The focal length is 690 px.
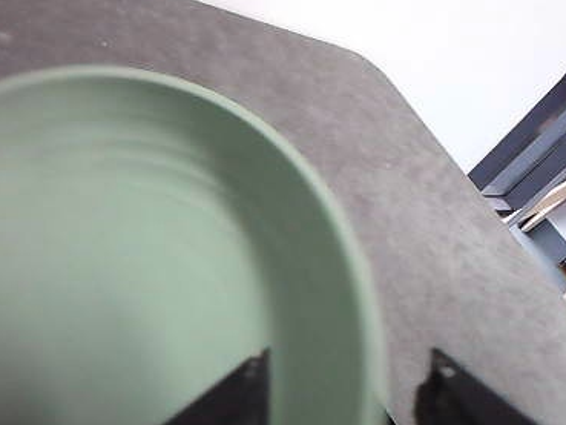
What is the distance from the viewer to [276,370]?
0.768ft

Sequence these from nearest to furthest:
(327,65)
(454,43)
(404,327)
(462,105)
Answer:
(404,327), (327,65), (454,43), (462,105)

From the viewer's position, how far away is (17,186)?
0.253 m

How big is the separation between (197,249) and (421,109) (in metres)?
0.951

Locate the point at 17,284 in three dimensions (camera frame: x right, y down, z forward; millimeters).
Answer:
(-91, 25, 250)

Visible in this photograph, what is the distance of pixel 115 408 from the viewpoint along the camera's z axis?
0.244 meters

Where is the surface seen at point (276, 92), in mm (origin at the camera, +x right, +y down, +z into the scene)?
(-6, -119, 699)

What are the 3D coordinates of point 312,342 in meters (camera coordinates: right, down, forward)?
(0.009, 0.043, 0.226)

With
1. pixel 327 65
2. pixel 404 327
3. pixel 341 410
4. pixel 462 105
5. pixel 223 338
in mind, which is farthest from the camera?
pixel 462 105

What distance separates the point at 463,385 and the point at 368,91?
78.4 centimetres

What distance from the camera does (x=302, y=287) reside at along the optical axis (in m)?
0.234

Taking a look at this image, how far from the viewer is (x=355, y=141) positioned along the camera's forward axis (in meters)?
0.731

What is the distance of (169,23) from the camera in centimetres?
66.0

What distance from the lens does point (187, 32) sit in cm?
66.9

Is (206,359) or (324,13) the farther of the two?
(324,13)

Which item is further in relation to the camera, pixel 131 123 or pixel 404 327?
pixel 404 327

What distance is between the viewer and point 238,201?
24.8 centimetres

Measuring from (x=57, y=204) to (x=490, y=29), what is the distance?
3.134ft

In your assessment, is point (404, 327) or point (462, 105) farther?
point (462, 105)

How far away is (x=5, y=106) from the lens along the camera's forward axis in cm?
24.5

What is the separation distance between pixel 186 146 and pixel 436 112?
988 mm

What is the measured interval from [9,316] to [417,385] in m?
0.326

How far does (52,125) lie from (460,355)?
41.3 cm
